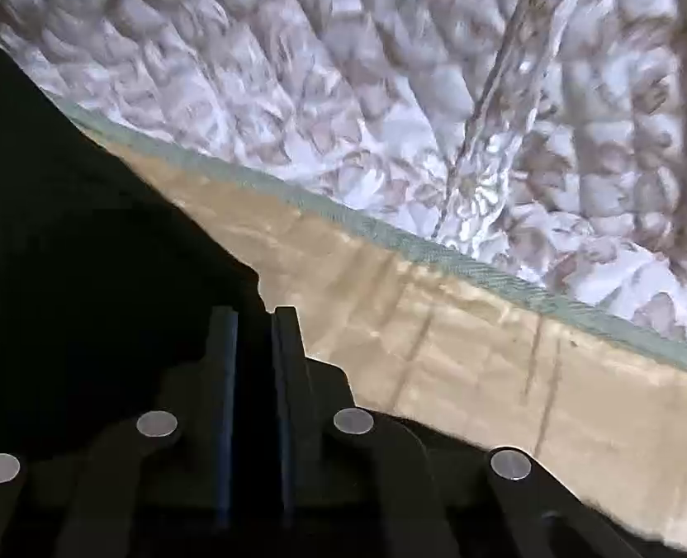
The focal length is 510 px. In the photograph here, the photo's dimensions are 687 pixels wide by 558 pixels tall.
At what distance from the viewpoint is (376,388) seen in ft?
0.574

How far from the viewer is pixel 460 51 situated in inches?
8.34

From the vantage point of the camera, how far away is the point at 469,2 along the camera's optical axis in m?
0.190

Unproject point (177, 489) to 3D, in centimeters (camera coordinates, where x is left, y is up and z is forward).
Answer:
(2.2, -3.1, 6.7)

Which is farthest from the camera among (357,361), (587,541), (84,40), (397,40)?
(84,40)

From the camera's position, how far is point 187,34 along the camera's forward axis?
0.242m

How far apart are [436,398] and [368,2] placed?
171 millimetres

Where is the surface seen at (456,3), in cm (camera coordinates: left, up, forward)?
(-5.3, 11.4, 19.2)

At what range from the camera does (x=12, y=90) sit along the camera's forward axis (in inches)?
7.98

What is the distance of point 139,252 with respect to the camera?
0.531 feet

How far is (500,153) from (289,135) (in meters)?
0.113

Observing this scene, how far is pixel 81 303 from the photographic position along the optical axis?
0.502 feet

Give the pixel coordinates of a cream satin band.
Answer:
(623, 434)

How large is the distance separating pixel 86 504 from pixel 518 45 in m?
0.221

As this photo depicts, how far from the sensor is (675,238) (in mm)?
245

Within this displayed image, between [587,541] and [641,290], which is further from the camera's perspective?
[641,290]

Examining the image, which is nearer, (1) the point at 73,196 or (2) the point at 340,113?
(1) the point at 73,196

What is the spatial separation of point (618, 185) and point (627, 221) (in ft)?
0.088
